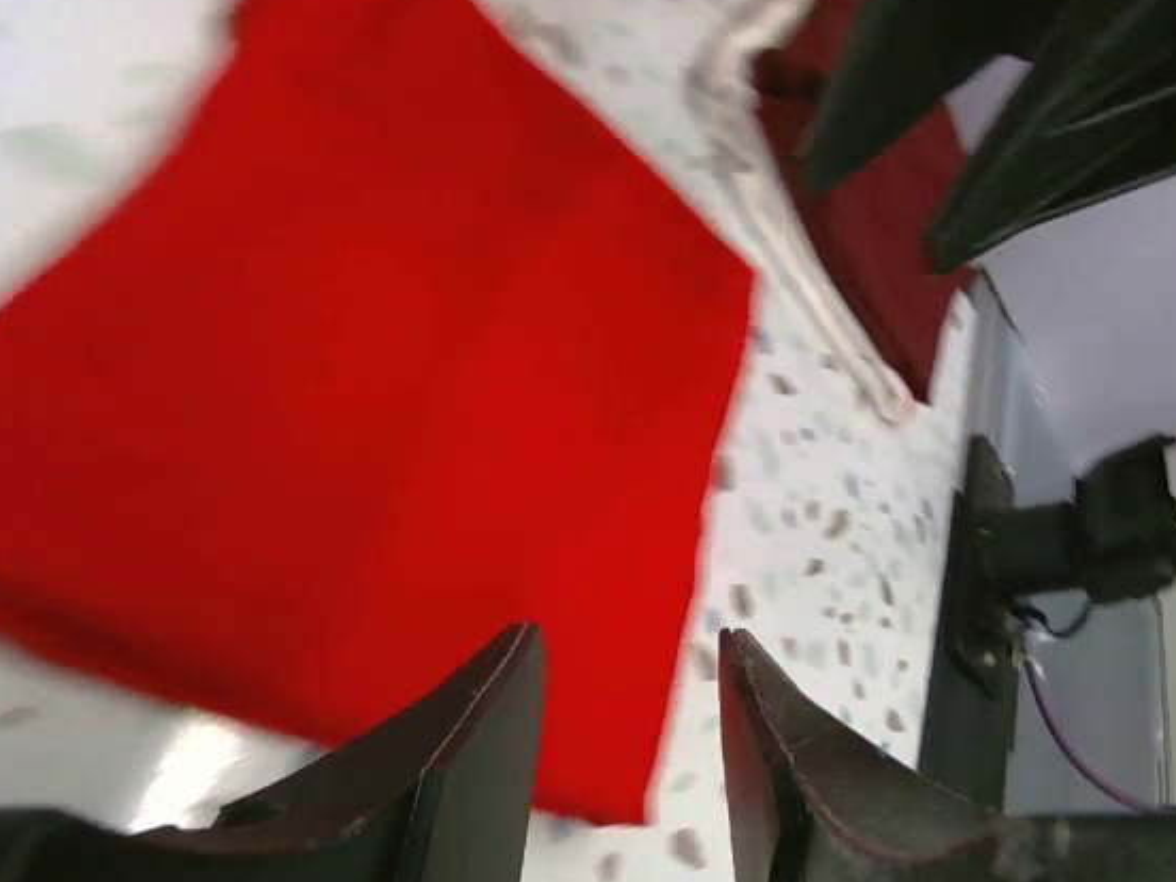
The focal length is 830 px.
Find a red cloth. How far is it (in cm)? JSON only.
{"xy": [369, 399], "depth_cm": 23.6}
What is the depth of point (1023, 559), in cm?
55.8
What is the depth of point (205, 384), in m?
0.201
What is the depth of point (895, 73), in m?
0.217
